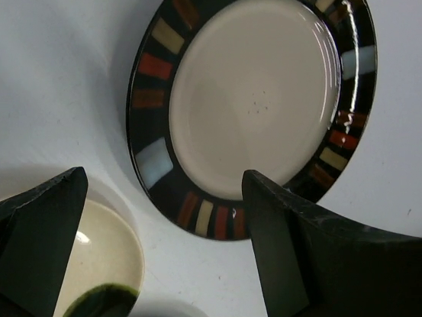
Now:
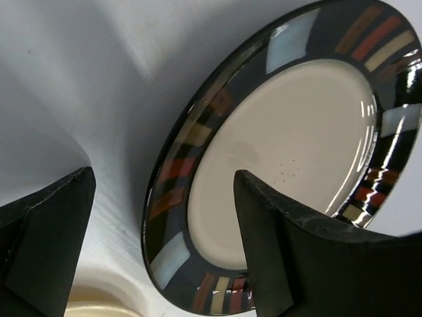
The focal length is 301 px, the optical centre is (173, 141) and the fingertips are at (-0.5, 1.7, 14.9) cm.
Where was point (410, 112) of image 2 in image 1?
[363, 55]
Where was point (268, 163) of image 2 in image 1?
[241, 91]
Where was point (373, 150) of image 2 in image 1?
[339, 93]
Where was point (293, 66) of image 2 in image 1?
out of view
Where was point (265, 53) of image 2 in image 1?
out of view
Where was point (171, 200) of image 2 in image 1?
[151, 101]
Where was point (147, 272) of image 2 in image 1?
[133, 165]
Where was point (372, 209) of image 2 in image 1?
[348, 153]
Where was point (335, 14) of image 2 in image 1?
out of view
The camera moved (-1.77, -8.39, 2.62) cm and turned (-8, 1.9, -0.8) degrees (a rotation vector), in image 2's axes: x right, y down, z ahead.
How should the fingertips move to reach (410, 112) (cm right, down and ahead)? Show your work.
In image 1: (363, 55)
Lens distortion: small
Without the rotation = (363, 55) rotated by (8, -1.9, 0.8) degrees = (360, 12)
Disparity in y = 12 - 112 = -100 px
Pixels from centre = 12 - 141 = -129 px
Depth = (focal length * move down - pixels from centre * move ahead) / disparity = (301 * (-8.39) - (-129) * 2.62) / (-100) = (-2525.39 - (-337.98)) / (-100) = -2187.41 / (-100) = 21.9 cm
Right of the camera: about 17.5 cm
Down from the camera: about -2.2 cm
Offset = (right, down, depth) - fingertips = (17.5, -2.2, 21.9) - (-0.5, 1.7, 14.9) = (18.0, -3.9, 7.0) cm
Would closing now pinch that exact spot? no
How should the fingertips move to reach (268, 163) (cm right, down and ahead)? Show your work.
In image 1: (241, 91)
Lens distortion: small
Without the rotation = (241, 91) rotated by (8, -1.9, 0.8) degrees = (234, 48)
Disparity in y = 48 - 163 = -115 px
Pixels from centre = 48 - 141 = -93 px
Depth = (focal length * move down - pixels from centre * move ahead) / disparity = (301 * (-8.39) - (-93) * 2.62) / (-115) = (-2525.39 - (-243.66)) / (-115) = -2281.73 / (-115) = 19.8 cm
Right of the camera = (x - centre x) * depth / focal length = (268 - 173) * 19.8 / 301 = 6.2 cm
Down from the camera = (y - centre y) * depth / focal length = (163 - 141) * 19.8 / 301 = 1.4 cm
Offset = (right, down, depth) - fingertips = (6.2, 1.4, 19.8) - (-0.5, 1.7, 14.9) = (6.7, -0.3, 4.9) cm
Would closing now pinch that exact spot? no
